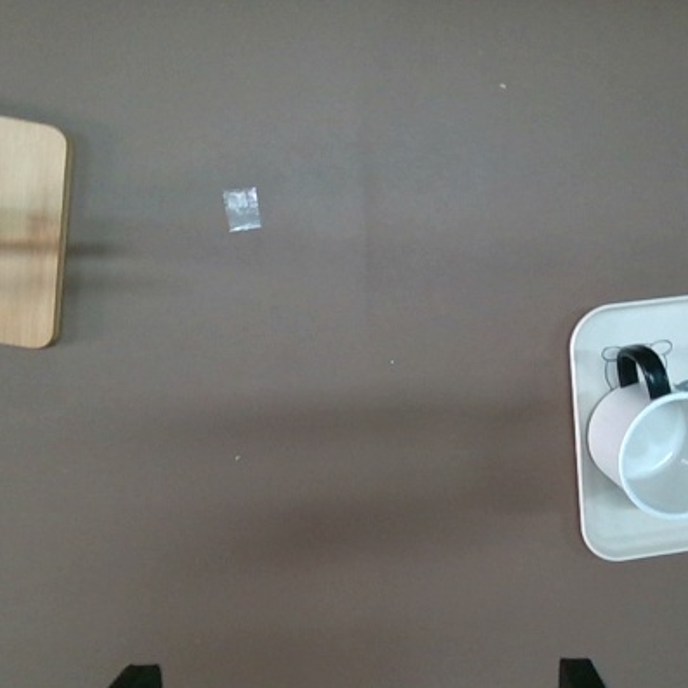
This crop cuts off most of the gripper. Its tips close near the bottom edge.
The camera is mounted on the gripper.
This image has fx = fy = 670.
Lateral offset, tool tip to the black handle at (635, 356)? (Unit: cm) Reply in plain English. Around 18.0 centimeters right.
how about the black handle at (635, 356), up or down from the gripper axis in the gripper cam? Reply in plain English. Up, toward the black handle at (635, 356).
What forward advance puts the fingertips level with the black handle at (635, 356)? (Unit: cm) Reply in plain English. Still 34.7 centimeters.
